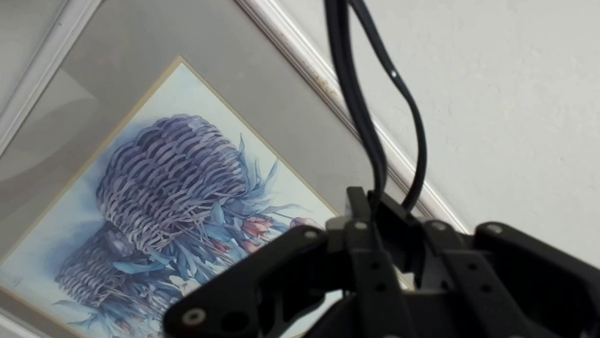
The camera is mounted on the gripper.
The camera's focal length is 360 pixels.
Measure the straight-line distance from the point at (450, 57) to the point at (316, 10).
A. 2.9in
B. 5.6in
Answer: B. 5.6in
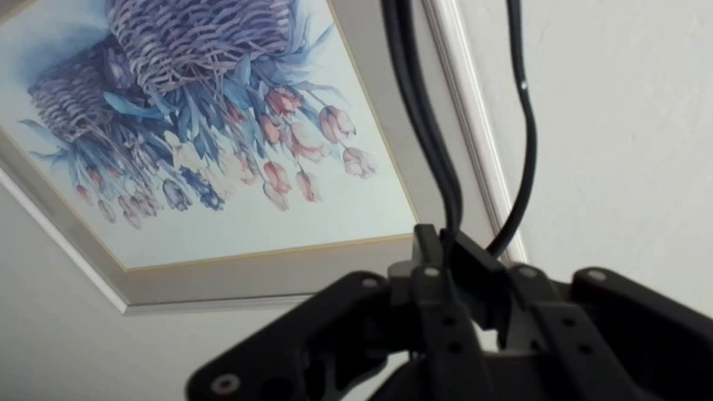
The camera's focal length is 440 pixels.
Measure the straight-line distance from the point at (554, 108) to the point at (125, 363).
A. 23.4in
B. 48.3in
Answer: B. 48.3in
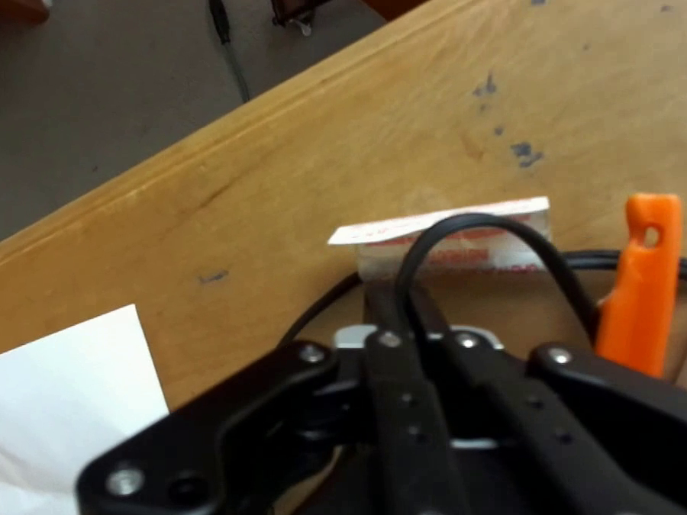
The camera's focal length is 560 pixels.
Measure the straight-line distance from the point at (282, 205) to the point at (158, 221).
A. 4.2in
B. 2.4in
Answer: B. 2.4in
